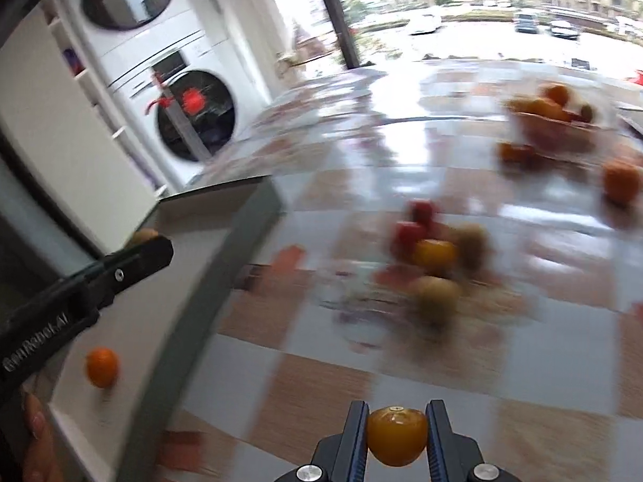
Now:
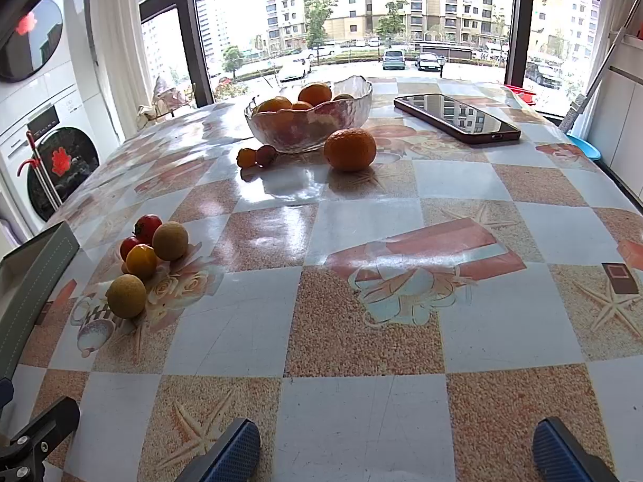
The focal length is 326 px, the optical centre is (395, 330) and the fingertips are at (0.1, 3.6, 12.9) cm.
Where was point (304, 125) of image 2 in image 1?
[563, 136]
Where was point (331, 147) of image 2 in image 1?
[609, 177]
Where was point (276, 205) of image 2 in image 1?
[562, 226]
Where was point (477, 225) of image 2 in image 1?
out of view
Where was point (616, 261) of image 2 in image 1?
out of view
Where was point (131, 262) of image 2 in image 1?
[429, 258]
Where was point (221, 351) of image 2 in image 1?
[553, 382]
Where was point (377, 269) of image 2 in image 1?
out of view
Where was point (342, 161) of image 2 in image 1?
[615, 192]
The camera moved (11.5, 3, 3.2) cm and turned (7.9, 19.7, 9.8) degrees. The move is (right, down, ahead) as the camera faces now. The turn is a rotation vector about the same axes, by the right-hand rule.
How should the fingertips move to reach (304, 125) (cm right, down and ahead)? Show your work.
Match in image 1: (563, 136)
Lens distortion: too large to triangulate
Estimated depth ≈ 22.5 cm
Right of the camera ≈ -7.6 cm
Down from the camera ≈ -17.1 cm
Offset = (right, down, depth) − fingertips = (-7.6, -17.1, 22.5) − (0.1, 3.6, 12.9) = (-7.7, -20.7, 9.6) cm
Between the fingers? no
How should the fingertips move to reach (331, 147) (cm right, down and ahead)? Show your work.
Match in image 1: (609, 177)
Lens distortion: too large to triangulate
Estimated depth ≈ 21.0 cm
Right of the camera ≈ -4.7 cm
Down from the camera ≈ -13.5 cm
Offset = (right, down, depth) − fingertips = (-4.7, -13.5, 21.0) − (0.1, 3.6, 12.9) = (-4.8, -17.1, 8.1) cm
Between the fingers? no
